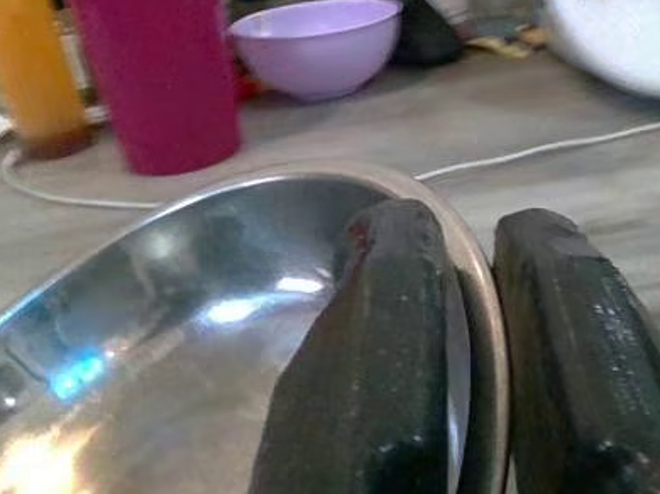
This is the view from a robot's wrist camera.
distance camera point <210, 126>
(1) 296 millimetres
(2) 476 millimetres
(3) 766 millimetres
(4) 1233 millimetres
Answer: 2
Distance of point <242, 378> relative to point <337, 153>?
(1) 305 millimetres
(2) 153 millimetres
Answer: 1
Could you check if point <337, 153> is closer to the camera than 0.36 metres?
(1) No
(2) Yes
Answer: 1
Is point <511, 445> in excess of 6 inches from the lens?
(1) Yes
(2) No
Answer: 2
